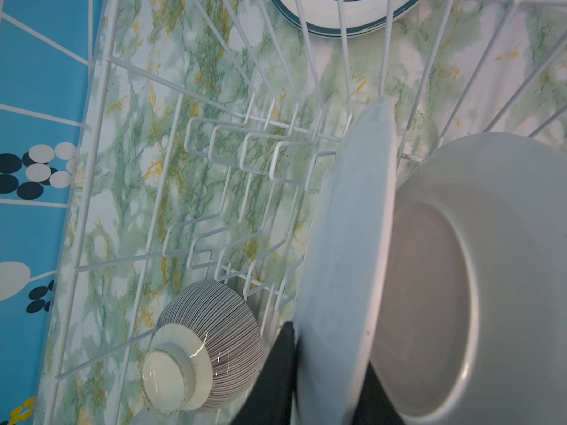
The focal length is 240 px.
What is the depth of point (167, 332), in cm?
20.4
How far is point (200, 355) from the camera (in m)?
0.196
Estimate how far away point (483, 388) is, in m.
0.082
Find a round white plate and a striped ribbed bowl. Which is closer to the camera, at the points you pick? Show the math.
Round white plate: at (320, 21), depth ≈ 21.9 cm
Striped ribbed bowl: at (200, 366), depth ≈ 19.5 cm
Comparison: 19.5 < 21.9
Closer: striped ribbed bowl
